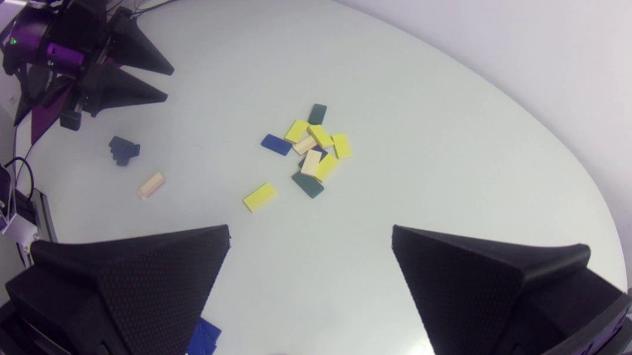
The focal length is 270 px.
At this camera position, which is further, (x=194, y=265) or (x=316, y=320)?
(x=316, y=320)

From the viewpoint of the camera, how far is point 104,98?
186 mm

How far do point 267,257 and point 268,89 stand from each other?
28.7 centimetres

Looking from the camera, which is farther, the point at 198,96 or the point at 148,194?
the point at 198,96

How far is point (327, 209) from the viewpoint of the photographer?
13.62 inches

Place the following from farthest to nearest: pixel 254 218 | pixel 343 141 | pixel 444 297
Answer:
1. pixel 343 141
2. pixel 254 218
3. pixel 444 297

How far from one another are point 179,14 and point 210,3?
103mm

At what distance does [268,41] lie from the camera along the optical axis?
0.529m

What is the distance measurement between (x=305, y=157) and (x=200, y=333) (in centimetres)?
27.4

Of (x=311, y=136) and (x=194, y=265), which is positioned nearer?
(x=194, y=265)

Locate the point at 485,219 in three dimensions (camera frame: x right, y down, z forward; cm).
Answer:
(25.5, 6.7, 34.4)

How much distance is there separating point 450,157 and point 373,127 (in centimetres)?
13.8

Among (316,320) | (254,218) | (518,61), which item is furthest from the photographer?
(518,61)

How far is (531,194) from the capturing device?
0.366 metres

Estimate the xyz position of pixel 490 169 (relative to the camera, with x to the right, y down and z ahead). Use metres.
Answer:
(0.298, -0.009, 0.388)

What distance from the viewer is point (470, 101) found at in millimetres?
467

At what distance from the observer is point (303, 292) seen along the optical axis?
0.959 ft

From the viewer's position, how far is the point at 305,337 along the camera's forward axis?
26.6cm

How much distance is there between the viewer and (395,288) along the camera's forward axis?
0.976ft

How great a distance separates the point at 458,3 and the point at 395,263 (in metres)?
0.569

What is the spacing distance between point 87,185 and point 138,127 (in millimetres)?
145

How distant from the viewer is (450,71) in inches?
20.17

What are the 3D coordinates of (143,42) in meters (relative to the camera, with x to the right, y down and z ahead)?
(-0.181, -0.138, 0.210)
